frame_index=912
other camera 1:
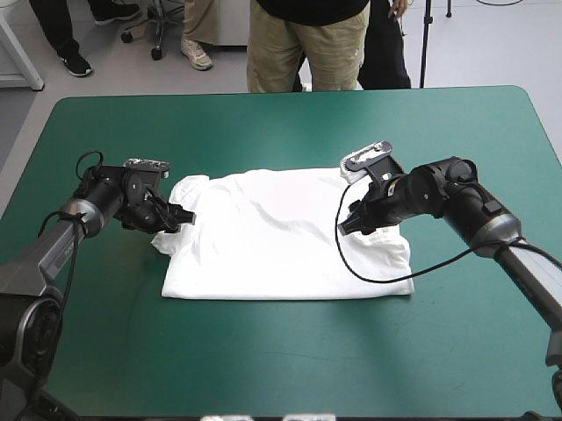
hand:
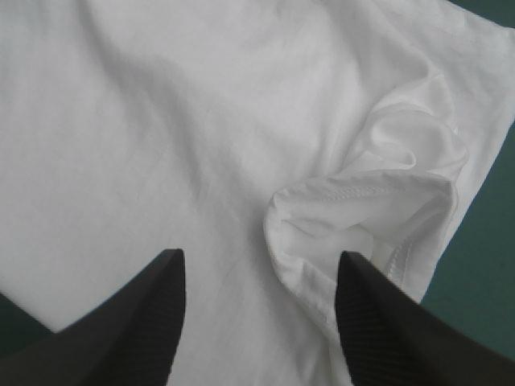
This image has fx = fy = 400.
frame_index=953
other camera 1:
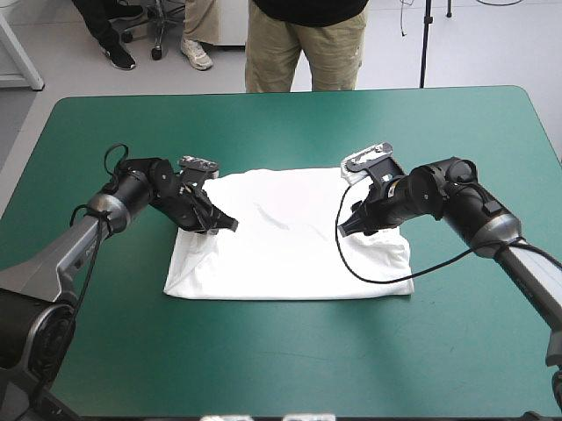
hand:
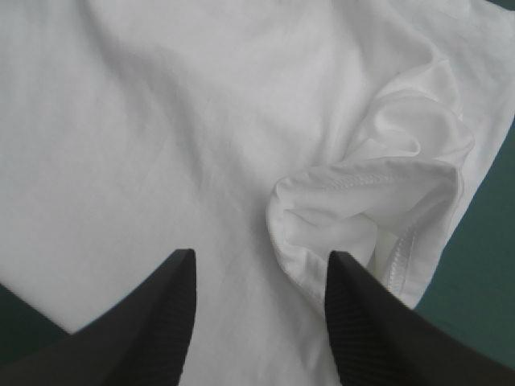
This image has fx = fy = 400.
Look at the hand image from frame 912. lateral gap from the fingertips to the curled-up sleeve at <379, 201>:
6.7 centimetres to the right
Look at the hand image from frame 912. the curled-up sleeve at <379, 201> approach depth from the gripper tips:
9.9 centimetres
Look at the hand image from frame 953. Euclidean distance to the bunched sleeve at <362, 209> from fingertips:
12.1 centimetres
